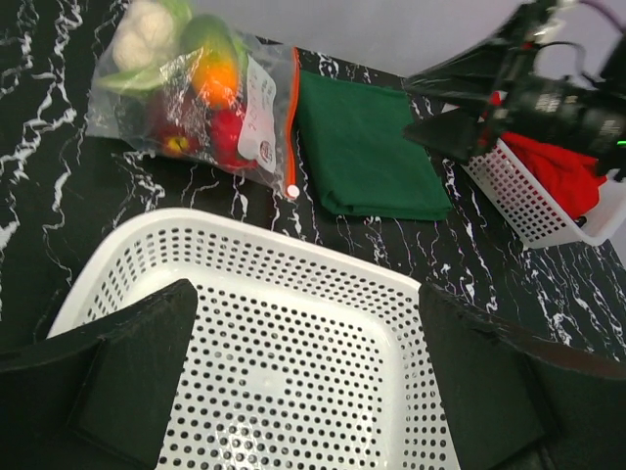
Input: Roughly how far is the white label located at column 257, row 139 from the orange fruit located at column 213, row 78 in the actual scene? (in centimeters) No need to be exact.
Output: 8 centimeters
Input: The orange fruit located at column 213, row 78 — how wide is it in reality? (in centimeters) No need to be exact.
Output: 5 centimeters
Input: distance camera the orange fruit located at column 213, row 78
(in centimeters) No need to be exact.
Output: 42 centimeters
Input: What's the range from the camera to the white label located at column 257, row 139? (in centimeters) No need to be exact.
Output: 43 centimeters
